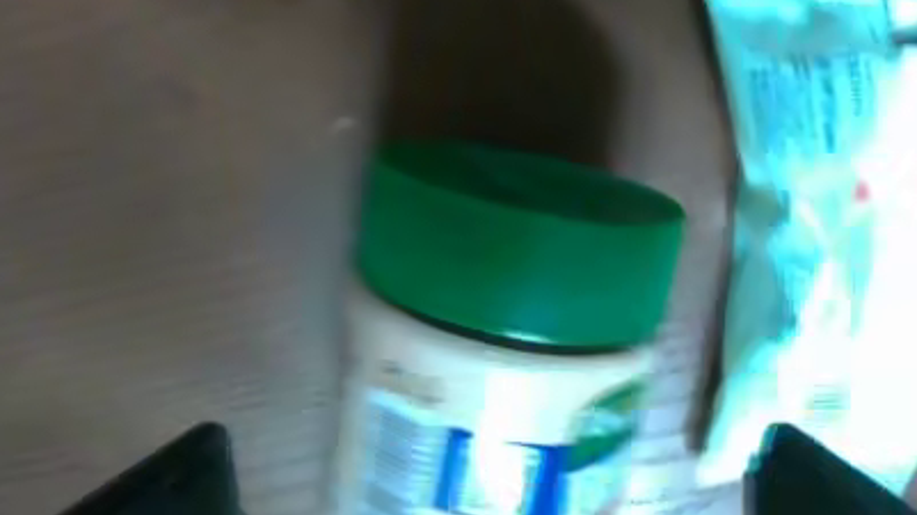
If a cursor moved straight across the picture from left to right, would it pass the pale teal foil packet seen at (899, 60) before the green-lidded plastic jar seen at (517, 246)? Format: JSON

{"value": "no"}

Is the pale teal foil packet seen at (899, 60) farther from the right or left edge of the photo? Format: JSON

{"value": "left"}

